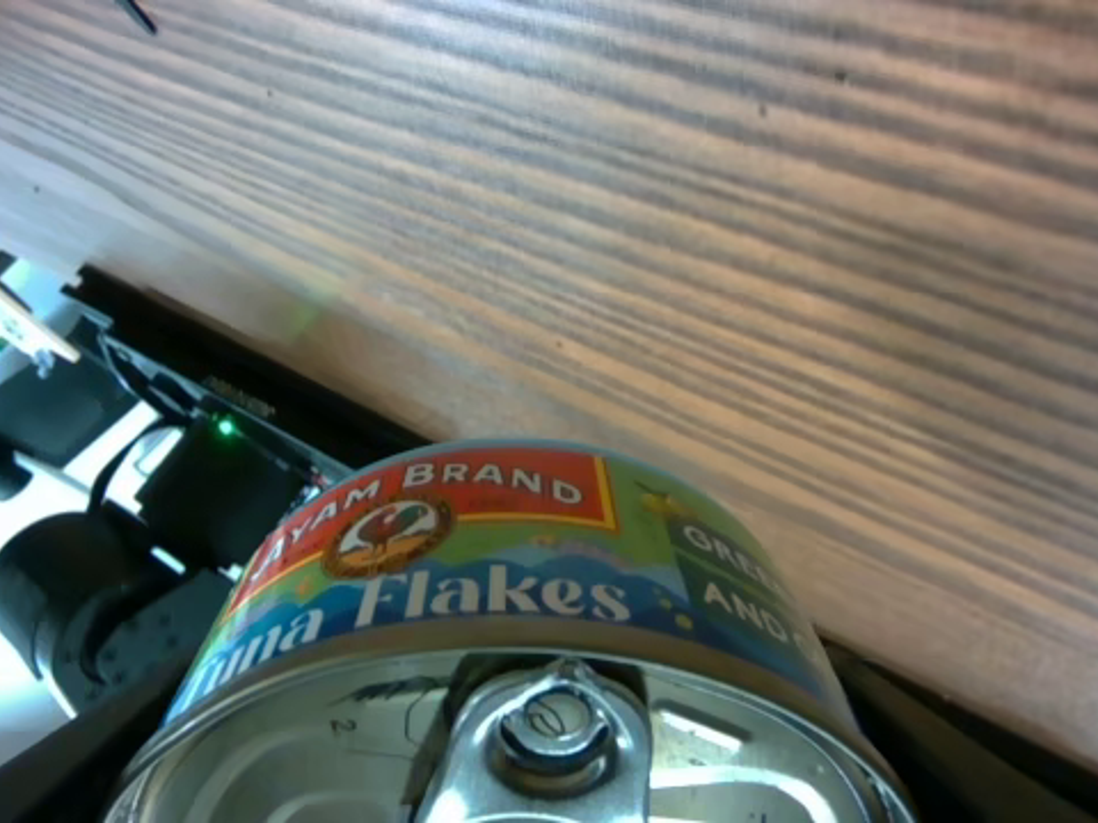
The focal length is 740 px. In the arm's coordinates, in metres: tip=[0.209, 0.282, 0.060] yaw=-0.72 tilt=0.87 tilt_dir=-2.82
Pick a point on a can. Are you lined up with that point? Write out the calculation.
Can: at (511, 648)
Spot straight below the gripper: (744, 273)
Gap right in the picture ≈ 0.000 m
Gap up in the picture ≈ 0.038 m (measured in the arm's xy plane; from this camera angle, the point appears below the landing spot)
Picture right, in the arm's axes = (cos(yaw), sin(yaw)) = (cos(-0.72), sin(-0.72)) = (0.752, -0.659)
Picture up, in the arm's axes = (-sin(yaw), cos(yaw)) = (0.659, 0.752)
Move = gap right * picture right + gap up * picture up = 0.000 * (0.752, -0.659) + 0.038 * (0.659, 0.752) = (0.025, 0.029) m
Goal = tip + move = (0.209, 0.282) + (0.025, 0.029) = (0.234, 0.311) m
Length of the move = sqrt(0.025^2 + 0.029^2) = 0.038 m
Lined up (within 0.02 m)? 0.038 >= 0.02, so no
